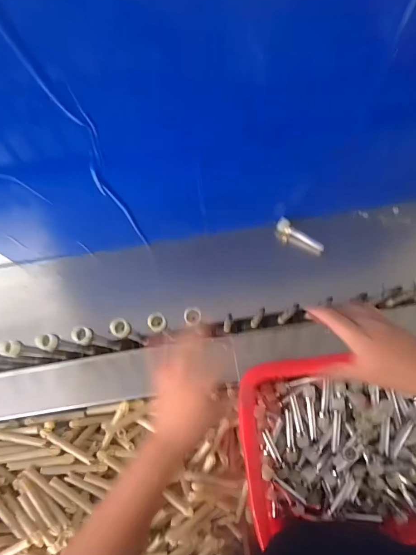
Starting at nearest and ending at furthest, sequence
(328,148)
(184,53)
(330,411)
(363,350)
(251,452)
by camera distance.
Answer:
1. (363,350)
2. (251,452)
3. (330,411)
4. (184,53)
5. (328,148)

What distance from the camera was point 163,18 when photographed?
743 millimetres

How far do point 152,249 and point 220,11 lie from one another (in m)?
0.465

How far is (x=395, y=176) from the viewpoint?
2.731 feet

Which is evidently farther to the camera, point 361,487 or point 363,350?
point 361,487

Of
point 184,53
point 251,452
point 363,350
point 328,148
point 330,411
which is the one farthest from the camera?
point 328,148

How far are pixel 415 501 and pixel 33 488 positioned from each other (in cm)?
67.4

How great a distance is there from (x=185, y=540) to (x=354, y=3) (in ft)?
3.456

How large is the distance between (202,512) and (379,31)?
98.8cm

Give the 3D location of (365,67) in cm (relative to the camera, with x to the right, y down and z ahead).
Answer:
(32.4, -41.0, 79.5)

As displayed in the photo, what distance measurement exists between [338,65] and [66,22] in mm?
525

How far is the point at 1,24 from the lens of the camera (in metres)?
0.576

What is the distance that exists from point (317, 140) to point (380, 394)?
23.89 inches

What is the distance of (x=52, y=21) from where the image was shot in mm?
650

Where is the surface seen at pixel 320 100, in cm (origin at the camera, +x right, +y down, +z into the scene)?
(25.0, -37.2, 84.7)

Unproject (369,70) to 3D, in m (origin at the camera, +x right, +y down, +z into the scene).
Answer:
(0.333, -0.406, 0.796)

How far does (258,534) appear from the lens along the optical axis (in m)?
0.495

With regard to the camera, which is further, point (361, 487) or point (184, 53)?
point (184, 53)

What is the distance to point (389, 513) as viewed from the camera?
1.753 feet

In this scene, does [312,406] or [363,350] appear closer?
[363,350]

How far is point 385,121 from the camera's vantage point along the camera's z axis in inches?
32.17

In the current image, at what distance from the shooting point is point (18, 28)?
1.974 ft

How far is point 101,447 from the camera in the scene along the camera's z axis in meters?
0.580
